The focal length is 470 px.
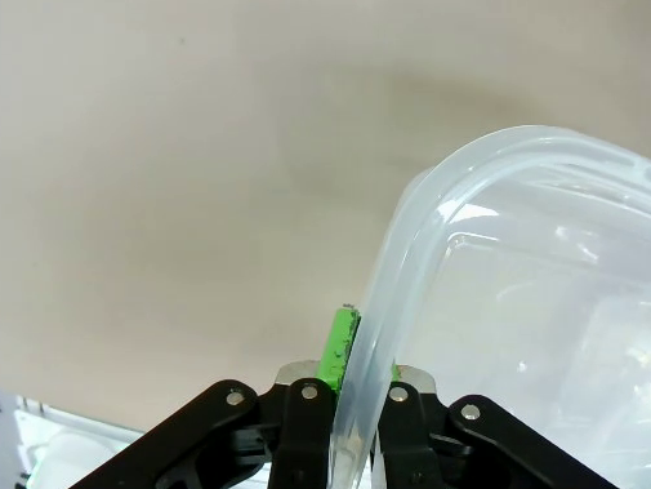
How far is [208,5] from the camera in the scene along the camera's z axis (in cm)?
27.4

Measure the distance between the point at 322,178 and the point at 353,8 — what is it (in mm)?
117

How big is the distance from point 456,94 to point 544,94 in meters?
0.067

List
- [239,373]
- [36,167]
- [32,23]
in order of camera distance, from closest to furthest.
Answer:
[32,23]
[36,167]
[239,373]

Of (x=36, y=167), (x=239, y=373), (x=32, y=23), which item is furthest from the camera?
(x=239, y=373)

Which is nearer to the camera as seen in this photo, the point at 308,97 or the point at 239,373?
the point at 308,97

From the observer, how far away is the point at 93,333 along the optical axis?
1.180 feet

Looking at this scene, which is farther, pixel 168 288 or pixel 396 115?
pixel 168 288

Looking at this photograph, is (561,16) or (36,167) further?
(36,167)

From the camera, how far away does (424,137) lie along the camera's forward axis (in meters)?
0.308

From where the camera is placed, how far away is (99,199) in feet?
1.046

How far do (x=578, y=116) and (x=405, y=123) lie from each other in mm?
134

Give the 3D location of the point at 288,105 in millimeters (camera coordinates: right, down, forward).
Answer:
(-25, -92, 299)

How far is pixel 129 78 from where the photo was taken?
0.289 metres

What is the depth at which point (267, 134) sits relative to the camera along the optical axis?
12.04 inches

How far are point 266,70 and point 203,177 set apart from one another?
0.085 m

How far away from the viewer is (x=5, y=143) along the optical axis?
30.1 centimetres

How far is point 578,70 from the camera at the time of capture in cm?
29.0

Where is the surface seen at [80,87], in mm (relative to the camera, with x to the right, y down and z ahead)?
(-175, -110, 289)

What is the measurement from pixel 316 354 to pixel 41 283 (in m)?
0.238

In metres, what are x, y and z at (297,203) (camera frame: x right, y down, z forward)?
(-0.020, -0.029, 0.323)

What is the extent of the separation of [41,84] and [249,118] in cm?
16.3

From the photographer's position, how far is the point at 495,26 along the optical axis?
0.280 m
